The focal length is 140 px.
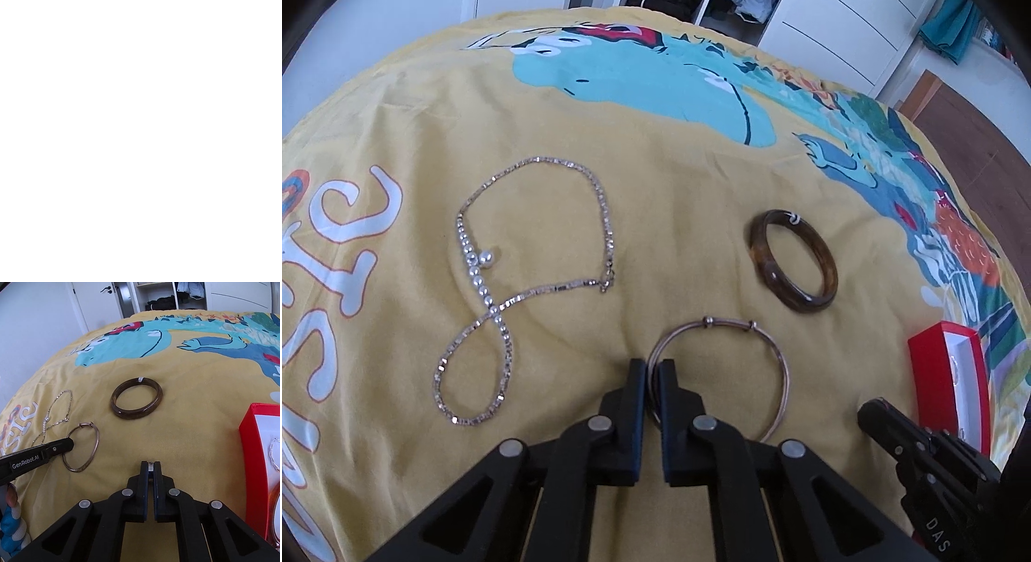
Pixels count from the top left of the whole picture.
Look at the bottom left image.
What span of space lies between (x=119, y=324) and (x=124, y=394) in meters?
0.753

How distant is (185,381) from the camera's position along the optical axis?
18.5 cm

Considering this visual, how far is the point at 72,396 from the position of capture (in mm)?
238

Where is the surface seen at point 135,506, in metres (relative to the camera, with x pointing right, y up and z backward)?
(-0.003, -0.048, -0.068)

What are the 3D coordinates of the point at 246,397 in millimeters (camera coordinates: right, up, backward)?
(138, 35, -137)

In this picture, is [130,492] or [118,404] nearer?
[130,492]

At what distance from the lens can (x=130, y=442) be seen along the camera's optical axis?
0.147 meters

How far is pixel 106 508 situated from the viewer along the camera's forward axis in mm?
61

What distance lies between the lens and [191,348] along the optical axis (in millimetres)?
247

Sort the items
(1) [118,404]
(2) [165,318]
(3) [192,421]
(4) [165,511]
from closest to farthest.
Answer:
(4) [165,511] → (3) [192,421] → (1) [118,404] → (2) [165,318]

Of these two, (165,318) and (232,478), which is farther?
(165,318)

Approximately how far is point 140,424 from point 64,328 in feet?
7.301

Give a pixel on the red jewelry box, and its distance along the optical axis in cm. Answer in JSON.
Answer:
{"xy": [251, 456], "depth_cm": 8.3}

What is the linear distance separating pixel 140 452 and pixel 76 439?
3.67 inches

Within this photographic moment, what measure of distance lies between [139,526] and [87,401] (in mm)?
194

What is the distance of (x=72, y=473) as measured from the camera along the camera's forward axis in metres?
0.138

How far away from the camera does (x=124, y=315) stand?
4.346ft

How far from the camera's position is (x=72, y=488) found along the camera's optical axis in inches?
4.96
